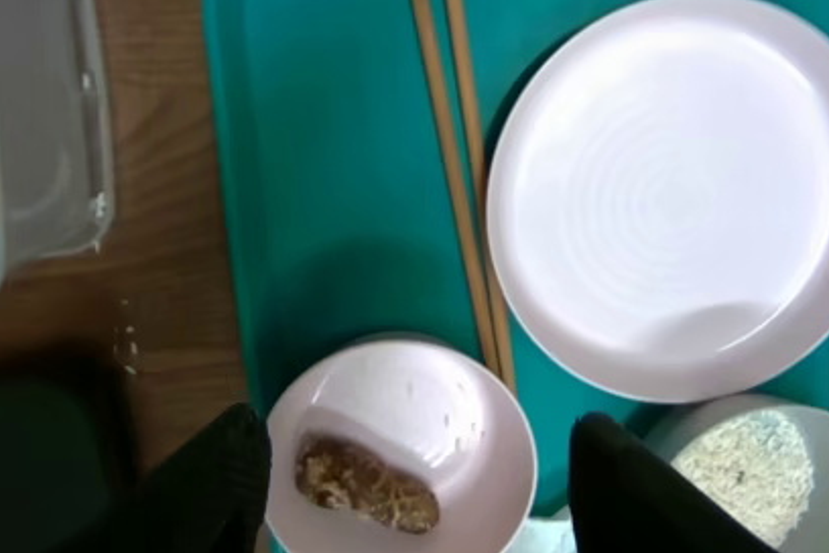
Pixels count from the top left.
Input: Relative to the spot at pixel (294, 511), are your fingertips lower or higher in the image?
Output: higher
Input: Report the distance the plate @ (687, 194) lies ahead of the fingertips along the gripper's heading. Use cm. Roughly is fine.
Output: roughly 21 cm
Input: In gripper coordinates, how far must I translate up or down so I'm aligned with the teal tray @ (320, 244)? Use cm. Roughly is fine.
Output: 8 cm down
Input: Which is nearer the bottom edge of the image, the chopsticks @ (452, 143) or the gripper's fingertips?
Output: the gripper's fingertips
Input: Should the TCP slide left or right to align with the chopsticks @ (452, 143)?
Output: right
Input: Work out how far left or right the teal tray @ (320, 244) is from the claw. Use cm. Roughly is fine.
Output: 5 cm to the left
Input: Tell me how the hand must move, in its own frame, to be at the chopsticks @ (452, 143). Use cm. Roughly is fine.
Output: 1 cm to the right, then 4 cm down, then 21 cm forward
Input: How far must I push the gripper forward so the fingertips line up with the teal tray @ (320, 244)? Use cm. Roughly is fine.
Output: roughly 20 cm
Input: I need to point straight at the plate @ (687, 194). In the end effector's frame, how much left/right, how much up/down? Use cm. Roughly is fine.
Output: 13 cm to the right, then 6 cm down
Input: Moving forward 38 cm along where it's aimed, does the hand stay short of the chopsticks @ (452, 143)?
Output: nope
